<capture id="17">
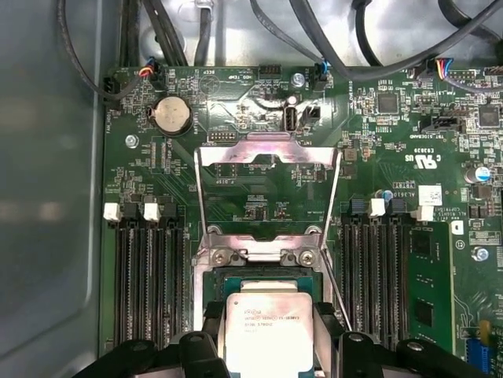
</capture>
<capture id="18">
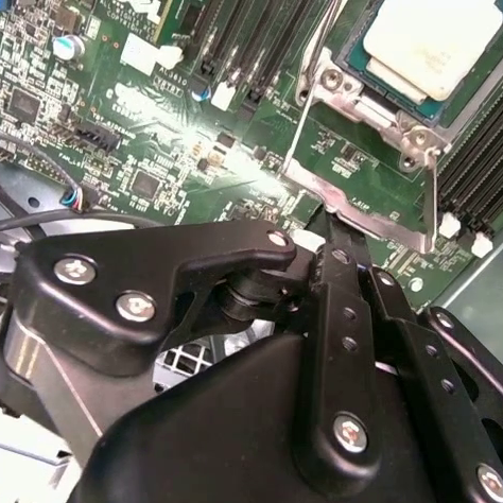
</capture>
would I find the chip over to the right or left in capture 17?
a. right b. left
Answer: a.
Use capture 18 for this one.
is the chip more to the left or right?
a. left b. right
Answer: a.
